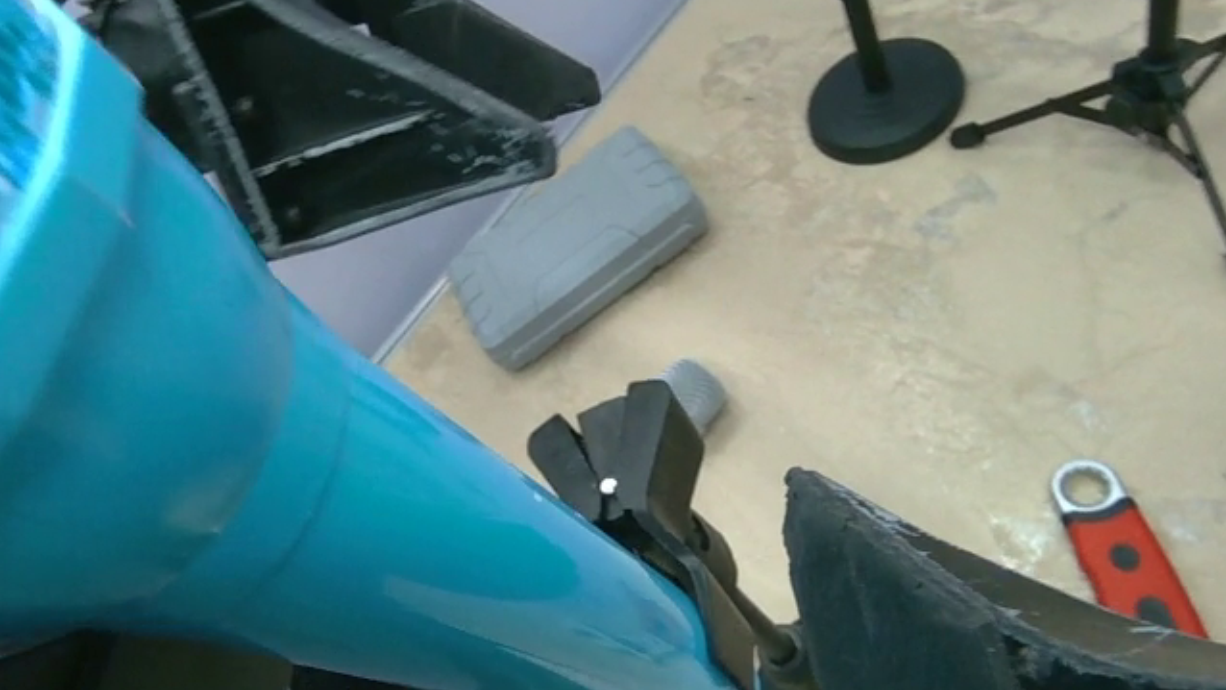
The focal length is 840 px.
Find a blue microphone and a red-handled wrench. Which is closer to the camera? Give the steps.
Blue microphone: at (12, 243), depth ≈ 5.4 cm
Red-handled wrench: at (1127, 566), depth ≈ 39.3 cm
Compare the depths: 5.4 < 39.3
Closer to the camera: blue microphone
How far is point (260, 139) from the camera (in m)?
0.219
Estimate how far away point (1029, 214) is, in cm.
51.8
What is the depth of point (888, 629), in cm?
10.1
